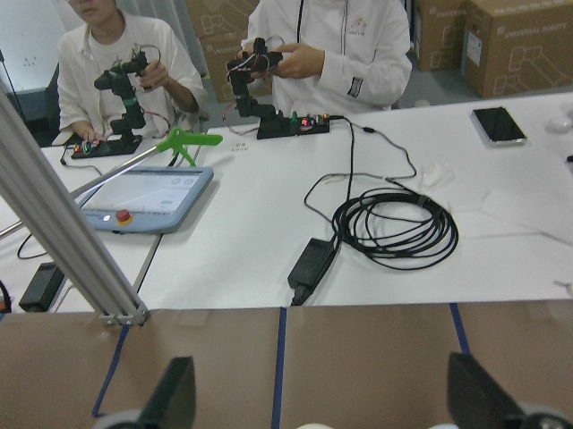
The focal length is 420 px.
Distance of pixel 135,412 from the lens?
I'd estimate 52.5 centimetres.
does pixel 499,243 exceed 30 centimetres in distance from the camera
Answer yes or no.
Yes.
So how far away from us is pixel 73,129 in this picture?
It's about 160.9 centimetres away.
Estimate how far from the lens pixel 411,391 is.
Its depth is about 49.6 centimetres.
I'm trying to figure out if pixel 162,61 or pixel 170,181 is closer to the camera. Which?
Pretty sure it's pixel 170,181.
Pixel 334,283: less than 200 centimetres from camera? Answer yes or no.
Yes.
